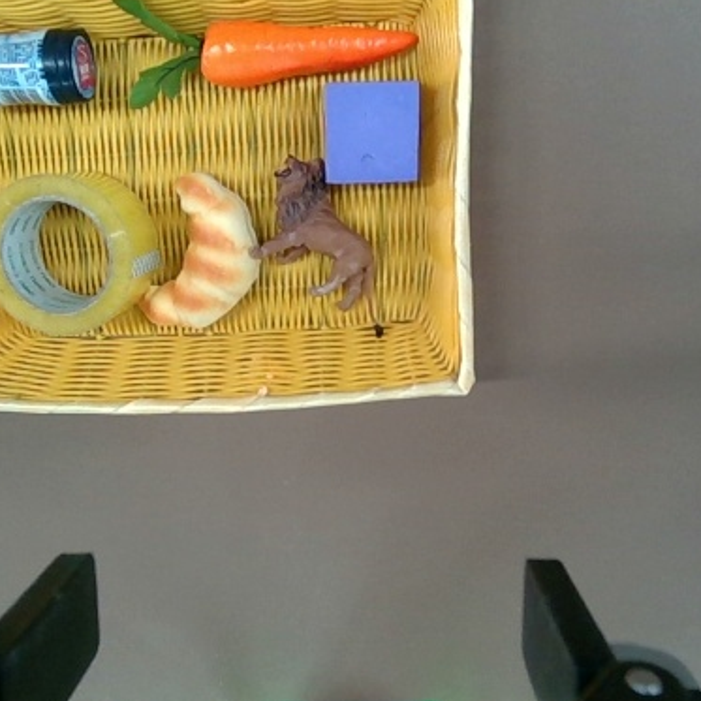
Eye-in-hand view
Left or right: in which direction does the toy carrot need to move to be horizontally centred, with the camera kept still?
Right.
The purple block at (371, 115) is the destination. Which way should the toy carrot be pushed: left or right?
Right.
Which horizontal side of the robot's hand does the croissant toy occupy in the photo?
Left.
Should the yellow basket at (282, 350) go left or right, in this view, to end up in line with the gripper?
Right.
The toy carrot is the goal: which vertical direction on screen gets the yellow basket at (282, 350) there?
Up.
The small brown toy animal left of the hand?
Yes.
